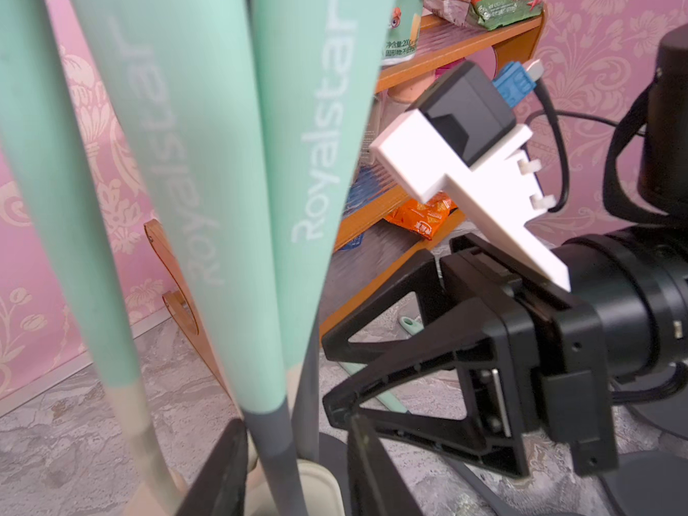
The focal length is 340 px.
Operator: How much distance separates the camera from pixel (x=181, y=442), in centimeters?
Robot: 34.6 centimeters
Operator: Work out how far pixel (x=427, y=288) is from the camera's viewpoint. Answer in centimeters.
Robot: 20.1 centimeters
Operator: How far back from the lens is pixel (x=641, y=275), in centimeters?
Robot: 15.2 centimeters
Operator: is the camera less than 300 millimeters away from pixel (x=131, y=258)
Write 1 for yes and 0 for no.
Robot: 0
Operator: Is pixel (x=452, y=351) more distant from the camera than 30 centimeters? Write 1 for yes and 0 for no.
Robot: 0
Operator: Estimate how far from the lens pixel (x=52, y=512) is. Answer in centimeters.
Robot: 29.3 centimeters
